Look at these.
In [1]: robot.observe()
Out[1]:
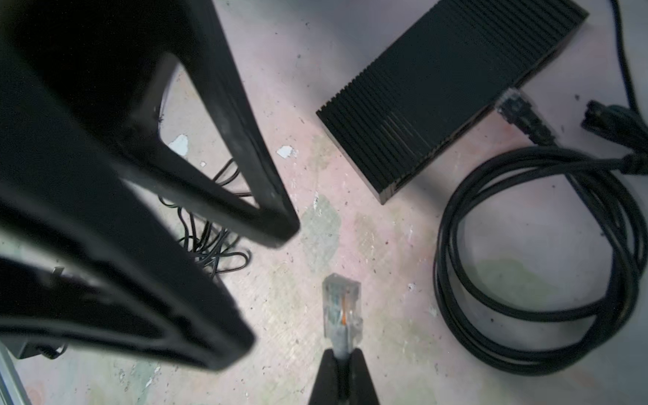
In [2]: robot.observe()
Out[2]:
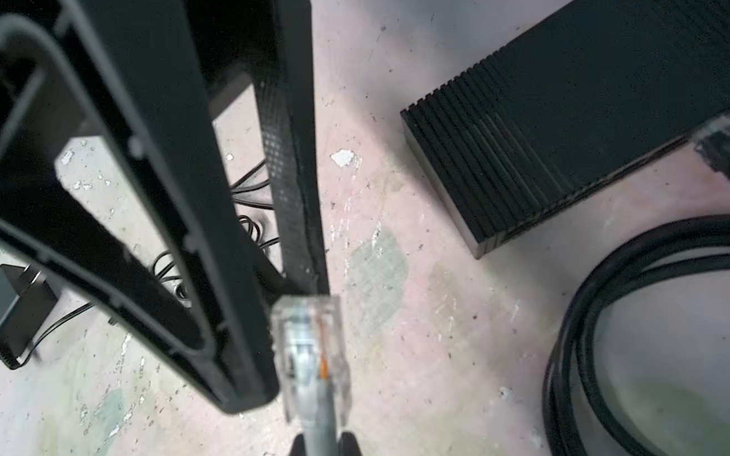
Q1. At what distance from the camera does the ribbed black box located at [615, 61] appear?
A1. 16.0cm

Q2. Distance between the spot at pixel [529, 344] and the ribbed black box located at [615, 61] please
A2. 11.0cm

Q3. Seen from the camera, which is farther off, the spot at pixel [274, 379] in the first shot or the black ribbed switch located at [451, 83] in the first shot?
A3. the spot at pixel [274, 379] in the first shot

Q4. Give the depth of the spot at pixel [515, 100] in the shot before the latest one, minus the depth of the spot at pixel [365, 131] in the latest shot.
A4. -6.5cm

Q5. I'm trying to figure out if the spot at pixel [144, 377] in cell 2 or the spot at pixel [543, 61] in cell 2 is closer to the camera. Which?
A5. the spot at pixel [543, 61] in cell 2

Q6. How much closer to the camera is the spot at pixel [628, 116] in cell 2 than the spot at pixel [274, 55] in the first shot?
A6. 6.4cm

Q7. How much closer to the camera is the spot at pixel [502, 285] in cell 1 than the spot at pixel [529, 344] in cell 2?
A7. 2.7cm

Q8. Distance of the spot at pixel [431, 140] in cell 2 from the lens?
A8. 16.8cm

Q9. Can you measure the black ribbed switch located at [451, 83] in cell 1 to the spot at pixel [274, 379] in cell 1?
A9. 21.1cm

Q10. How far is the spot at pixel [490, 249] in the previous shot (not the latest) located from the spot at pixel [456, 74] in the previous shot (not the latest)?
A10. 10.0cm

